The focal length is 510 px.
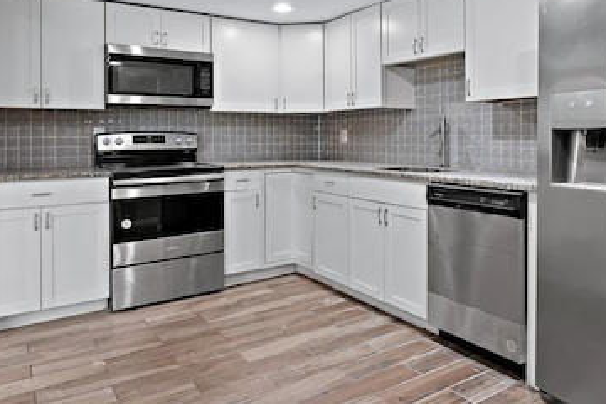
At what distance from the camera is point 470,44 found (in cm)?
297

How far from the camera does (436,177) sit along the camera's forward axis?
287 cm

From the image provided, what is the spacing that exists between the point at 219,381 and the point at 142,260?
1.39m

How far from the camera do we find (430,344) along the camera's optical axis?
297 cm

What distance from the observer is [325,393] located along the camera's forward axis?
97.4 inches

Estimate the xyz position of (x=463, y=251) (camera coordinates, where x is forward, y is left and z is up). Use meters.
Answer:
(2.73, -0.87, -0.26)

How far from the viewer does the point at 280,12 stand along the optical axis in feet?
13.5

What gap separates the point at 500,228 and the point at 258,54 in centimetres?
280

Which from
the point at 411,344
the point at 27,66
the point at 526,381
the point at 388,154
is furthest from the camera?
the point at 388,154

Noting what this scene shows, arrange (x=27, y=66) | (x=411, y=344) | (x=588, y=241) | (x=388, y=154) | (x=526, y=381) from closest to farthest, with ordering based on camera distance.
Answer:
(x=588, y=241), (x=526, y=381), (x=411, y=344), (x=27, y=66), (x=388, y=154)

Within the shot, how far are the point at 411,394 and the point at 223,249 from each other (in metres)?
2.04

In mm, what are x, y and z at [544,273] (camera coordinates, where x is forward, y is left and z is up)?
(2186, -1055, -308)

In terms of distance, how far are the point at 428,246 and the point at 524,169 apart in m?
0.78

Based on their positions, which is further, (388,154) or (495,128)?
(388,154)

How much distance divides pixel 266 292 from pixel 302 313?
0.58 metres

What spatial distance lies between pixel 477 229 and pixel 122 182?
2.37m

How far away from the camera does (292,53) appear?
4545 mm

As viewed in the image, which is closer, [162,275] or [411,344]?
[411,344]

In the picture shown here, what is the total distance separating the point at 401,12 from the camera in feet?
11.6

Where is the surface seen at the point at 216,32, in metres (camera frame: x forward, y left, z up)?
(4.24, 0.72, 1.43)

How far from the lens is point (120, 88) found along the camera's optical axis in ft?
12.6

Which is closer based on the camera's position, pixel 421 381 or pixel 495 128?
pixel 421 381

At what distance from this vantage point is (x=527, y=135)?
302cm
